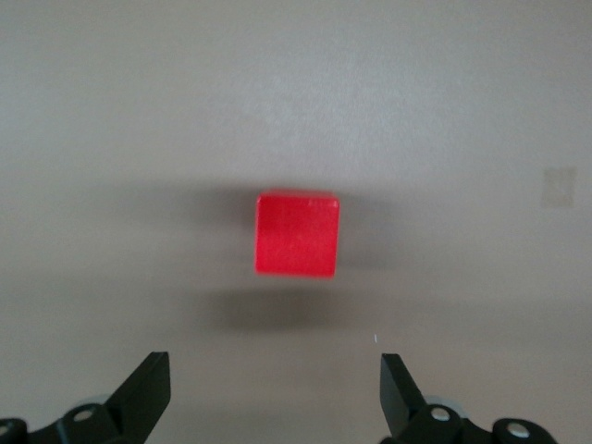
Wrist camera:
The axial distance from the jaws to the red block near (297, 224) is 0.054 m.
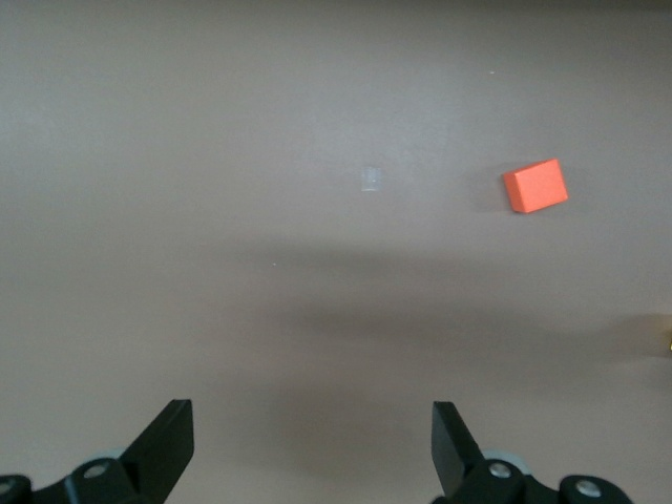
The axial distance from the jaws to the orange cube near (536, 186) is 0.310 m.
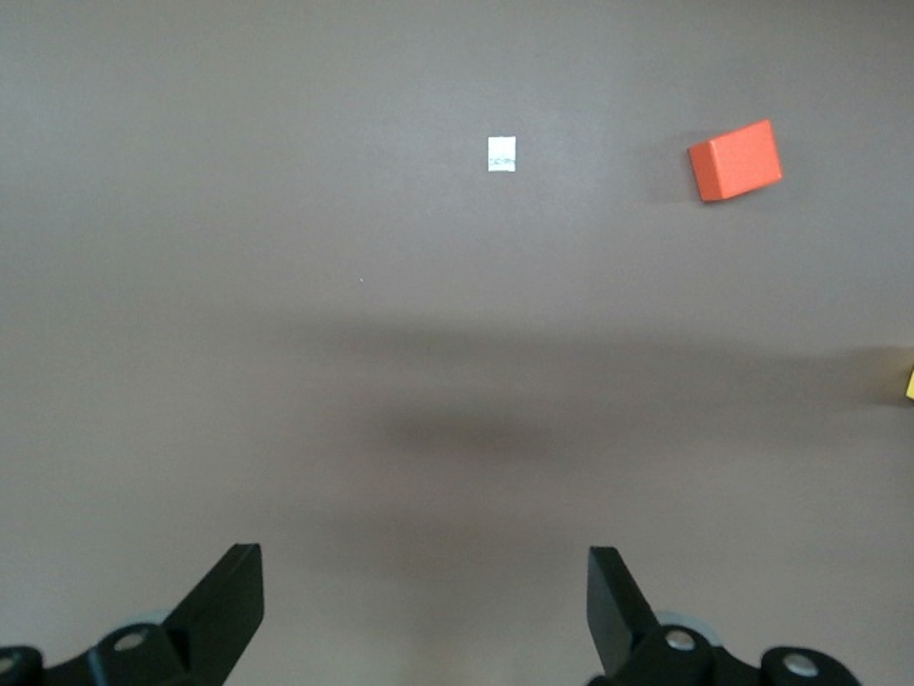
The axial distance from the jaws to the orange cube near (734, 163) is 0.296 m.
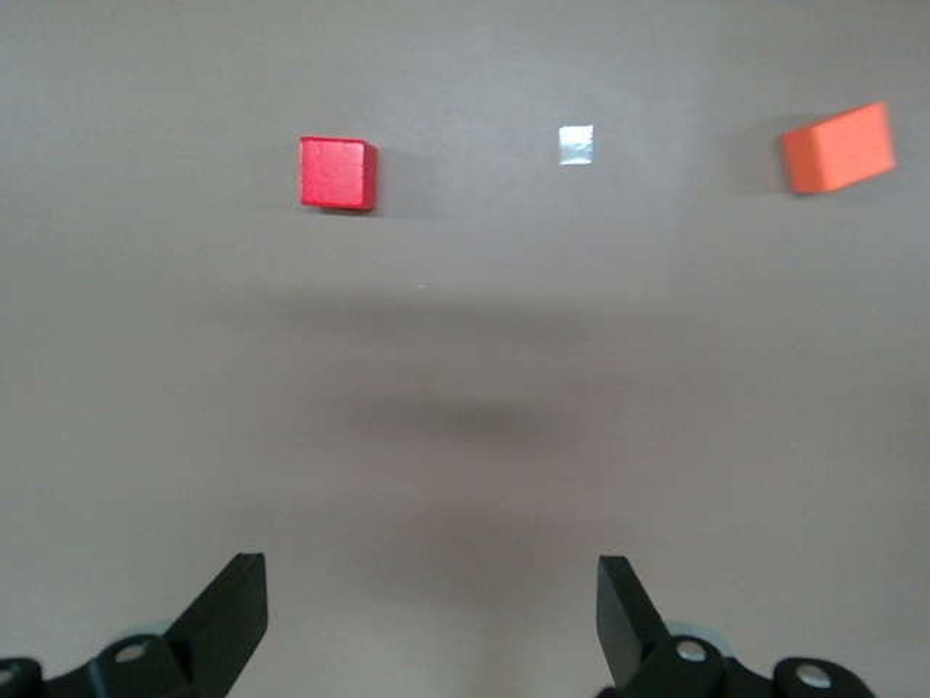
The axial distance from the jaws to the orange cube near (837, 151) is 0.265 m.
